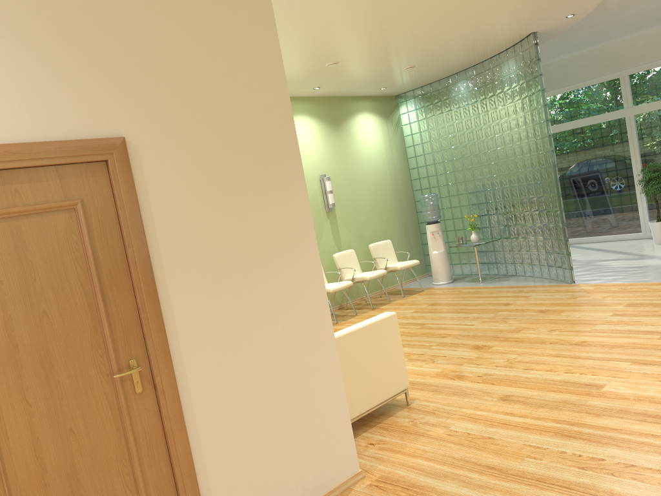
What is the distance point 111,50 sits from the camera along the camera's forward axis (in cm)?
259

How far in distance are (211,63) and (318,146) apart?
20.0ft

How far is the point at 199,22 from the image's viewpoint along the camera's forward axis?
9.54 feet

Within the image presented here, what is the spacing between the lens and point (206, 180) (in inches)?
113

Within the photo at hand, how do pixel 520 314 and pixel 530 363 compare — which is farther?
pixel 520 314

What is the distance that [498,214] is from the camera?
9.08 metres

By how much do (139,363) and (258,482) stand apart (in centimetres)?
93

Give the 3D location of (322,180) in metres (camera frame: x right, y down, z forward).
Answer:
(-0.13, -1.06, 8.95)

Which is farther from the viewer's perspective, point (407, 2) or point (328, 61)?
point (328, 61)

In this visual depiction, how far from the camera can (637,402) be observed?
378 centimetres

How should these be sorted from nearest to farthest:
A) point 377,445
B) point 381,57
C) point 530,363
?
point 377,445, point 530,363, point 381,57

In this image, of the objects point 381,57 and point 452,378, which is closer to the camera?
point 452,378

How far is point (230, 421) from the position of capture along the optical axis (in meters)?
2.87

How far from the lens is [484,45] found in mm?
7669

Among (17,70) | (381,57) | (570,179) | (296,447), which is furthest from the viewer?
(570,179)

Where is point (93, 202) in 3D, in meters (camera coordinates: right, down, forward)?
(-1.03, -0.20, 2.49)

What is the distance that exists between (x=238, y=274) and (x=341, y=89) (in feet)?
21.2

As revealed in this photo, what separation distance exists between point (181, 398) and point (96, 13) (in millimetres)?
1794

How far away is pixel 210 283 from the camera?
2847 mm

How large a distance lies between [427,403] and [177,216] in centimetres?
262

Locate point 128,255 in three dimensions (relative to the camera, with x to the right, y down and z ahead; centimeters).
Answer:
(-91, 3, 256)

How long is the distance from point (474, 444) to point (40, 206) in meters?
2.83

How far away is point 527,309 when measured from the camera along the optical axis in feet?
22.3
